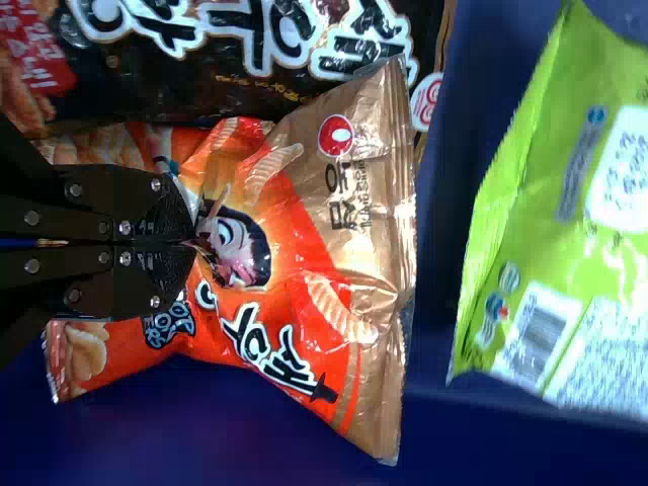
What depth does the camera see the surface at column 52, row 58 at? 16.1 cm
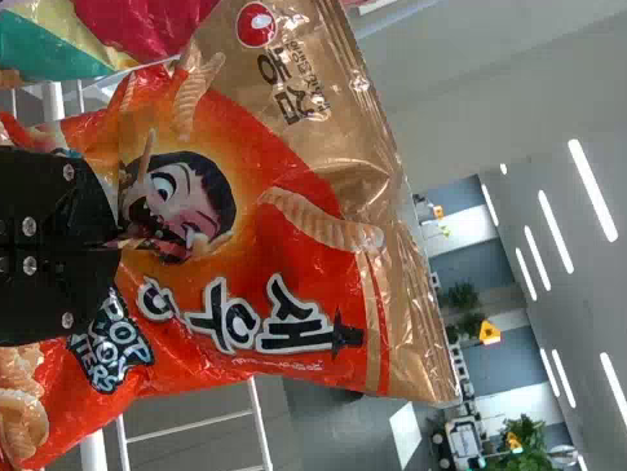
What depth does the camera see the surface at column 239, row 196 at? 16.6 cm
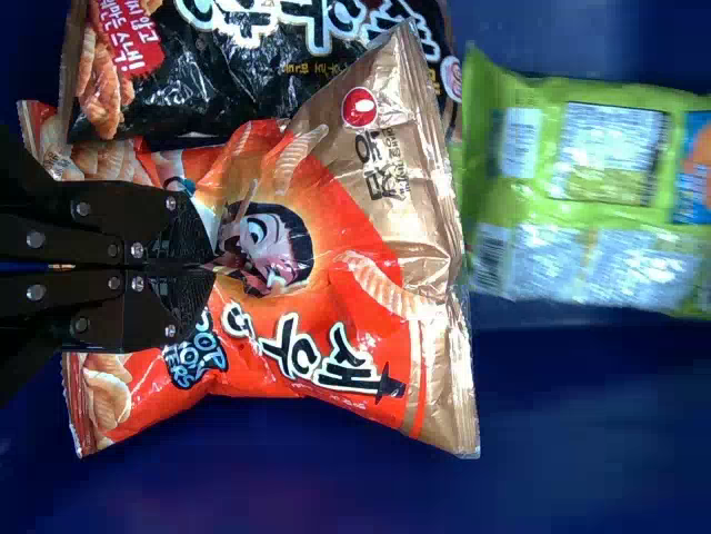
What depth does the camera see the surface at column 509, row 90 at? 25.7 cm
